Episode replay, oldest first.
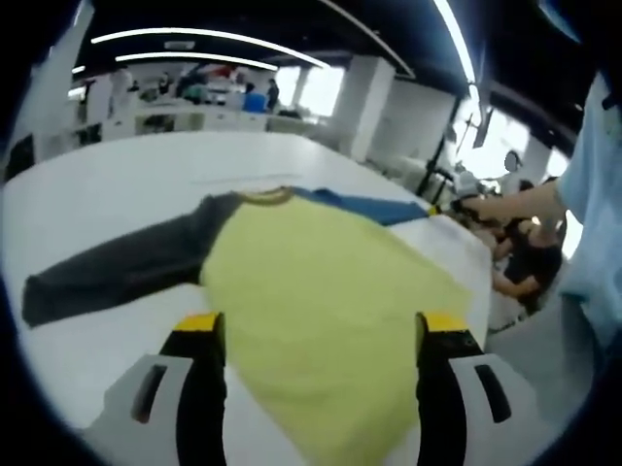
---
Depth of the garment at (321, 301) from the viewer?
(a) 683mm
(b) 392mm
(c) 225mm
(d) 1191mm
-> (c) 225mm
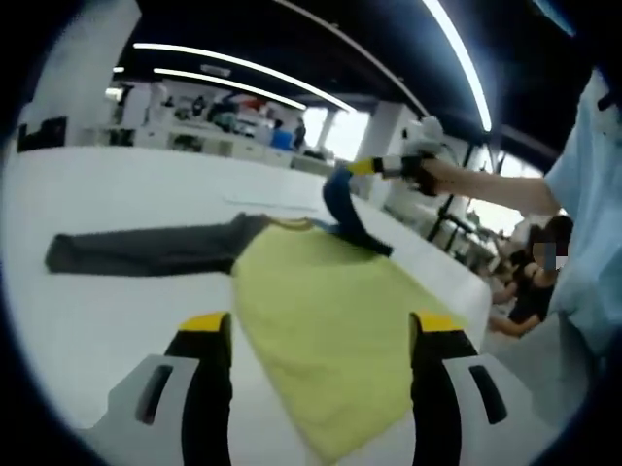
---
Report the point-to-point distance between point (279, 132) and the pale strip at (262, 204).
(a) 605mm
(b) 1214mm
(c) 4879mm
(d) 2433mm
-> (d) 2433mm
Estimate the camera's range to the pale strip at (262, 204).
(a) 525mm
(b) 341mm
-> (a) 525mm
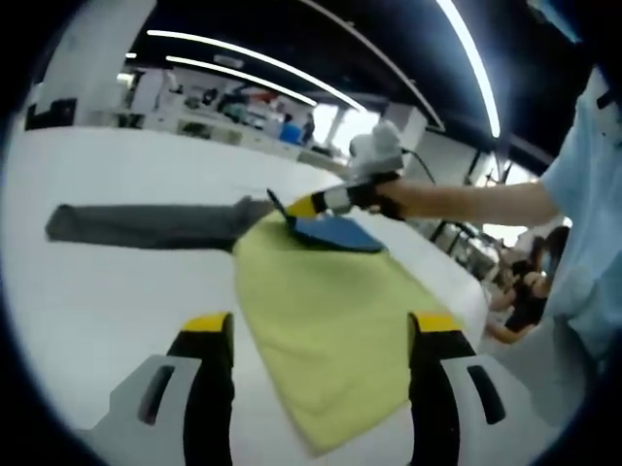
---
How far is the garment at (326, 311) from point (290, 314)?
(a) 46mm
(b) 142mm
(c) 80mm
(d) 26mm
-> (a) 46mm
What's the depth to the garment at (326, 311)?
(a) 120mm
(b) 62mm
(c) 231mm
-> (c) 231mm
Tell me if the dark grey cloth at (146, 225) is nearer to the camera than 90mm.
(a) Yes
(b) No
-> (b) No
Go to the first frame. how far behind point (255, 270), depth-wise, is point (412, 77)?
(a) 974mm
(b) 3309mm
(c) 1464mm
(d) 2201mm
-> (b) 3309mm
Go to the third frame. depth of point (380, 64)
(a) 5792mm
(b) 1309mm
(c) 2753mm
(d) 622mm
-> (c) 2753mm
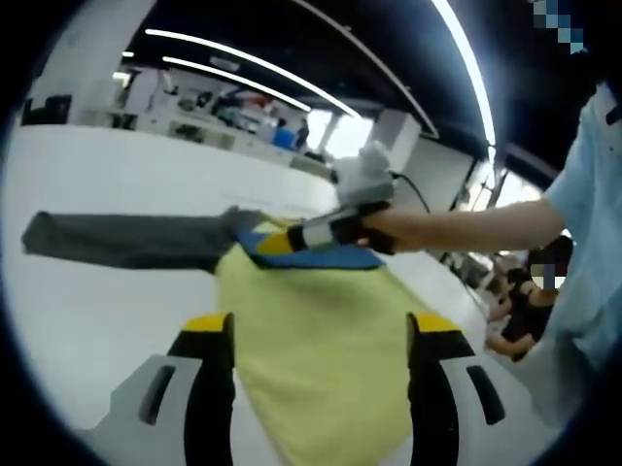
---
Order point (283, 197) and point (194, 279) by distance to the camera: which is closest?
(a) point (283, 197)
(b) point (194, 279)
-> (b) point (194, 279)
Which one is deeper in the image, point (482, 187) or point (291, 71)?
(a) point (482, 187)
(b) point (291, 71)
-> (b) point (291, 71)
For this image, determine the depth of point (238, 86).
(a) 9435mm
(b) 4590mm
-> (b) 4590mm
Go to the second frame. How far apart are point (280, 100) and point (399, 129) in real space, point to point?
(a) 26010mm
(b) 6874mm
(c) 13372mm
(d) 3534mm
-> (d) 3534mm
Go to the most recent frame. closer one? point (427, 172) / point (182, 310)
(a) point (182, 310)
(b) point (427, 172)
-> (a) point (182, 310)
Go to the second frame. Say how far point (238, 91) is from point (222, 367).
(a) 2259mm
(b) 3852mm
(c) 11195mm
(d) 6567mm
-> (d) 6567mm
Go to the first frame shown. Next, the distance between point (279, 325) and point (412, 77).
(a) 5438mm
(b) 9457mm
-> (a) 5438mm
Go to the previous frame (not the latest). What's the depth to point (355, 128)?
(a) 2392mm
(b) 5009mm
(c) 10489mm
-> (b) 5009mm
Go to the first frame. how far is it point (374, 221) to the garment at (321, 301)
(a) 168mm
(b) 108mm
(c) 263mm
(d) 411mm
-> (c) 263mm
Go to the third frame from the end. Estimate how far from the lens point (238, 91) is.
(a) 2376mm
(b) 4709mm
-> (b) 4709mm
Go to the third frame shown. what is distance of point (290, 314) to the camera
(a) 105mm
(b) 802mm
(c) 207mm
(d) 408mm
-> (c) 207mm
